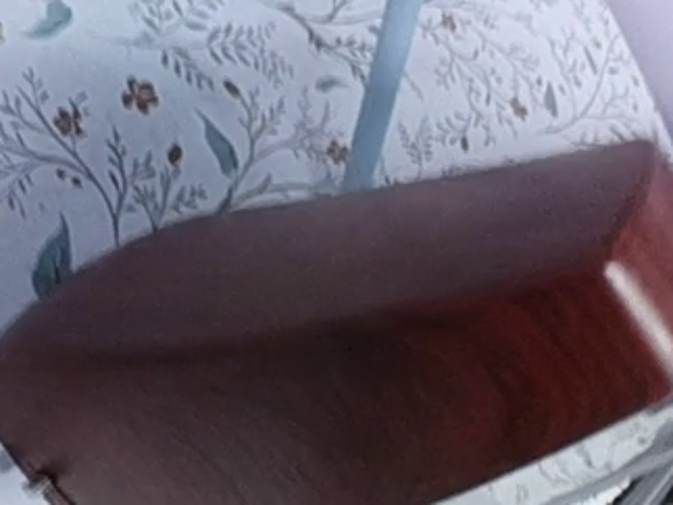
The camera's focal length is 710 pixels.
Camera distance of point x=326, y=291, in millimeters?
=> 118 mm
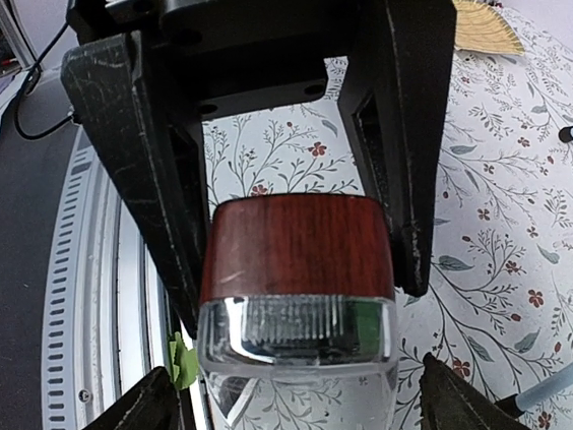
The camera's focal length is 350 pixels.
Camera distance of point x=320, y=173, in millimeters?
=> 334 mm
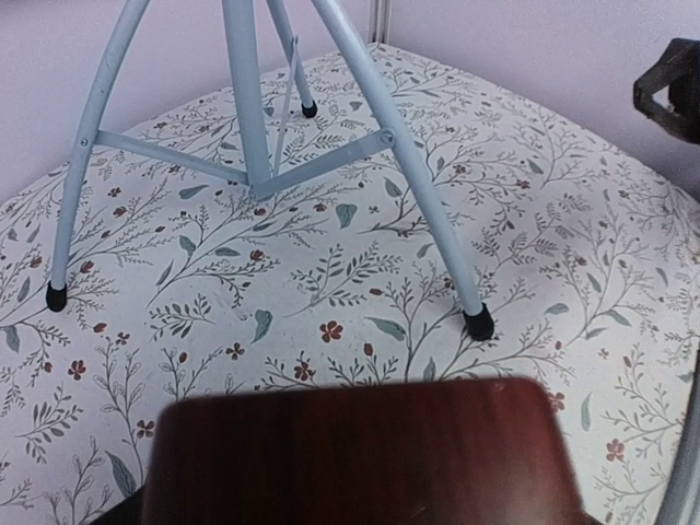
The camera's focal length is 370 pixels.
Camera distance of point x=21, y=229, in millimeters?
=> 316 mm
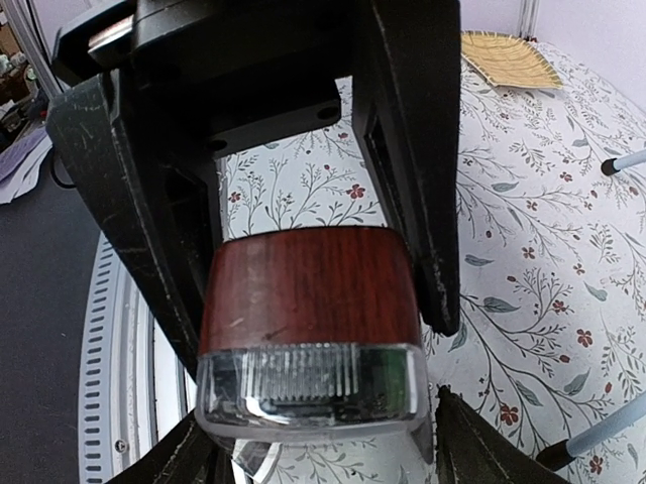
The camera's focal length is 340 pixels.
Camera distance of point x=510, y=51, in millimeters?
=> 506 mm
